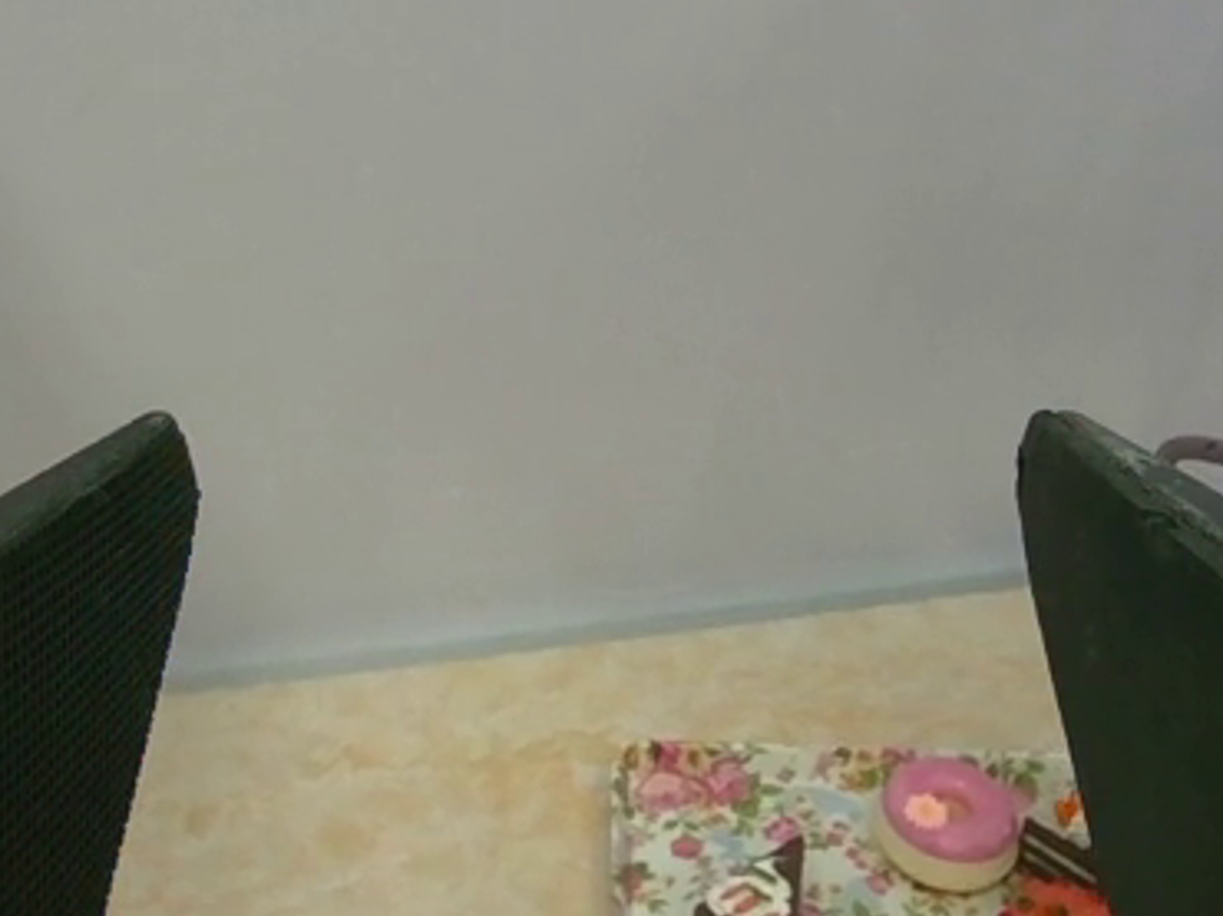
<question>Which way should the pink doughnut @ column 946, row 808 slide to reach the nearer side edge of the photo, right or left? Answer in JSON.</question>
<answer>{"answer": "right"}</answer>
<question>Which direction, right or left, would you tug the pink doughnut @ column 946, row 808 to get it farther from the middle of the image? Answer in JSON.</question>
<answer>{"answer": "right"}</answer>
